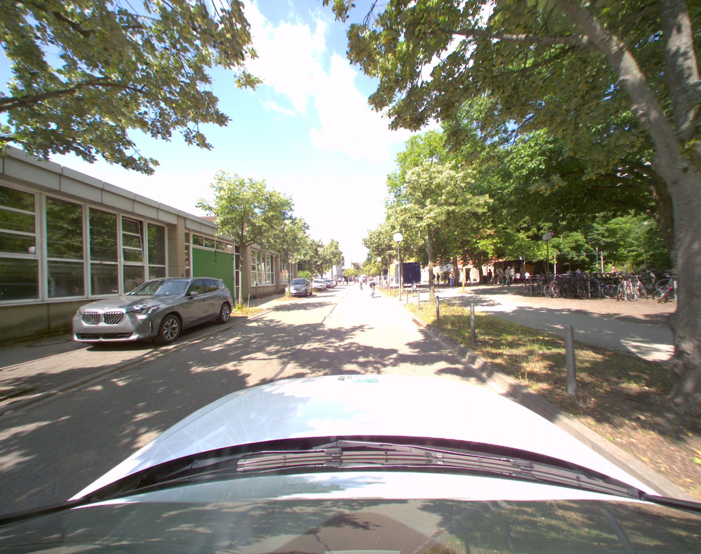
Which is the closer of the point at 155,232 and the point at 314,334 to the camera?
the point at 314,334

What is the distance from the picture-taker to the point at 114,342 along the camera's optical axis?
22.4ft

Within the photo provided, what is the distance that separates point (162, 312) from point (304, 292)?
51.0 feet

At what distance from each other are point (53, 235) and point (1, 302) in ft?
7.02

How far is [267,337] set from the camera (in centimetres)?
698

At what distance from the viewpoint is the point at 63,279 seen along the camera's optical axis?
875cm

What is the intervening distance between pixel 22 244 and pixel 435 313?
1245 cm

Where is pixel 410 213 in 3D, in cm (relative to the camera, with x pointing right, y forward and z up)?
(214, 1027, 241)

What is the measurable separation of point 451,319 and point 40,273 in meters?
12.0

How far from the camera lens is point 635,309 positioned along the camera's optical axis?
8.12 meters

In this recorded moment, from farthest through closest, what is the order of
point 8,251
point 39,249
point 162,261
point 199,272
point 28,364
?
point 199,272 → point 162,261 → point 39,249 → point 8,251 → point 28,364

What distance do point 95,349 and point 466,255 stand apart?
41.1m

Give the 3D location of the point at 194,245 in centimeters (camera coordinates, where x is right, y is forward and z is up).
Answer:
(-875, 1425, 160)

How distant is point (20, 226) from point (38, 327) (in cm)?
288

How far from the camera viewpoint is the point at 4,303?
661cm

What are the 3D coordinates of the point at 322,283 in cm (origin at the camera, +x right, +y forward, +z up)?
(-420, 3353, -105)

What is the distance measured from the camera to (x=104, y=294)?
9187mm

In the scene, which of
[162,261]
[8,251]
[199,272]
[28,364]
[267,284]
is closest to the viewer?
[28,364]

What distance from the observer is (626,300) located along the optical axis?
9.97 metres

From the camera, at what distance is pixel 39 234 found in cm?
737

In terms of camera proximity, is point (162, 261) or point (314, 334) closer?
point (314, 334)

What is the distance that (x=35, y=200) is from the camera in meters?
7.27
